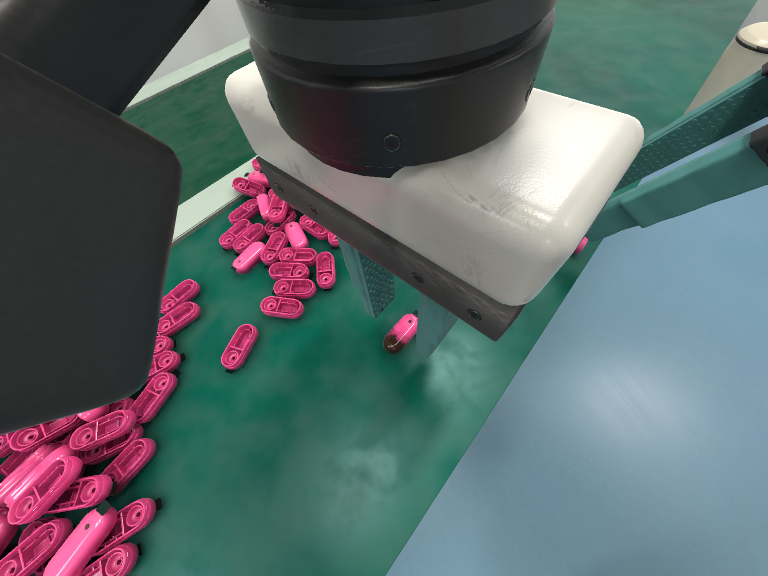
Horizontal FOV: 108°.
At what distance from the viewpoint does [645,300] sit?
1.039 meters

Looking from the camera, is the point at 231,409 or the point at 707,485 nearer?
the point at 231,409

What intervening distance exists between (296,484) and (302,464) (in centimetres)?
1.2

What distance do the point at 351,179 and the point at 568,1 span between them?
2.812ft

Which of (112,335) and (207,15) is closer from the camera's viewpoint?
(112,335)

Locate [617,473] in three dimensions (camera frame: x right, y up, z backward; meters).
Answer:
(0.659, -0.524, -0.793)

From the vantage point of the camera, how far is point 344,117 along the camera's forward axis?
50 mm

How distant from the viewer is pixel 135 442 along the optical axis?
0.213 meters

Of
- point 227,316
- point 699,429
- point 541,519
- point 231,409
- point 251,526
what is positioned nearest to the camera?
point 251,526

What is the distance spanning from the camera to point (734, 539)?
28.01 inches

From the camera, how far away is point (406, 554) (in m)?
0.739

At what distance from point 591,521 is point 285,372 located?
3.213 feet

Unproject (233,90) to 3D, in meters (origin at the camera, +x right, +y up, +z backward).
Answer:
(-0.046, 0.060, -0.085)

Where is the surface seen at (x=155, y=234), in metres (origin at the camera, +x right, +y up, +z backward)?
(-0.019, 0.005, -0.024)

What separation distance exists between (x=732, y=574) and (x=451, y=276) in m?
1.240

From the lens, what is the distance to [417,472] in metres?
0.201

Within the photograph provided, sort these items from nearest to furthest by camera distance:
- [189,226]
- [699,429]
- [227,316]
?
[227,316], [189,226], [699,429]

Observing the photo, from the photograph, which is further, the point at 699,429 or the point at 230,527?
the point at 699,429

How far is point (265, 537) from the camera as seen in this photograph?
0.619 ft

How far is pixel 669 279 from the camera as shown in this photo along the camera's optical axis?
1074 millimetres

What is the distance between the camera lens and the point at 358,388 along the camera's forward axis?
232mm

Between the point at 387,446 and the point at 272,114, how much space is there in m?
0.215

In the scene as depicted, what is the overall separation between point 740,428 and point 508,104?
1358 millimetres
